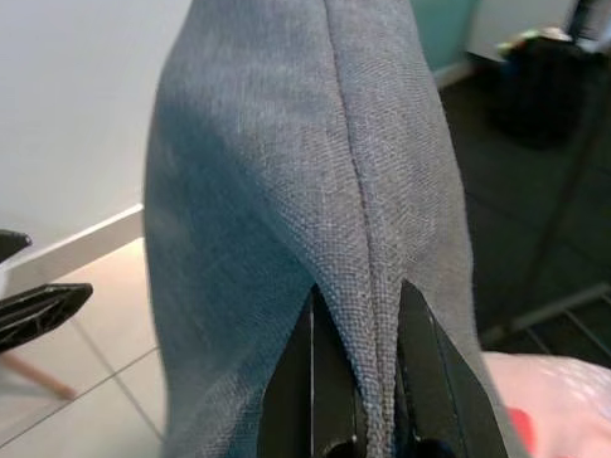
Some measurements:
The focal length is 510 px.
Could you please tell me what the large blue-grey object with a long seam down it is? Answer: It is a piece of woven fabric.
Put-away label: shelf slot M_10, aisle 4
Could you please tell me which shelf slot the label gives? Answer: M_10
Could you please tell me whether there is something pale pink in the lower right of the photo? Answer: Yes, there is something pale pink in the lower right.
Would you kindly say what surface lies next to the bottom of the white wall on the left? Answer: The pale tiled floor.
Taking 40 mm as the threshold, is the spot at (292,210) beyond it from the camera? Answer: Yes.
How far off is the spot at (299,379) from the spot at (292,210)? Tell me briefly. Answer: Around 33 mm.
